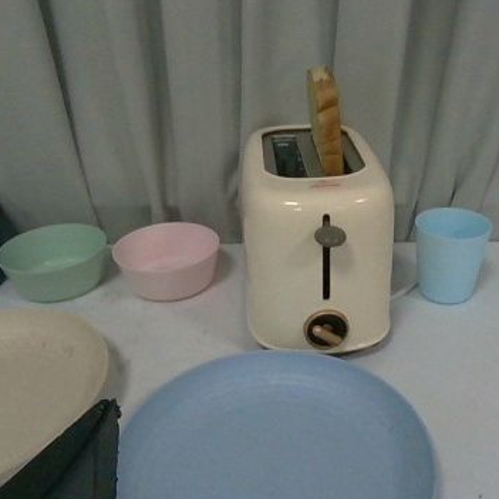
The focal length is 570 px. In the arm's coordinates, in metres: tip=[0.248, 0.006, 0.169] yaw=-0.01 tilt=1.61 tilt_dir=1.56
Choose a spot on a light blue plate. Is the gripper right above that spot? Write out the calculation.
Light blue plate: at (273, 474)
Where the gripper would land: below the image
Offset right in the image ≈ -0.021 m
Offset up in the image ≈ 0.215 m
Image right, in the arm's axes = (cos(yaw), sin(yaw)) = (cos(-0.01), sin(-0.01)) = (1.000, -0.010)
Image up, in the arm's axes = (-sin(yaw), cos(yaw)) = (0.010, 1.000)
Move = offset right × image right + offset up × image up = -0.021 × (1.000, -0.010) + 0.215 × (0.010, 1.000) = (-0.019, 0.215) m
Target = tip + move = (0.248, 0.006) + (-0.019, 0.215) = (0.229, 0.221) m
Length of the move = √((-0.019)² + 0.215²) = 0.216 m
Lined up (within 0.02 m)? 0.216 ≥ 0.02, so no
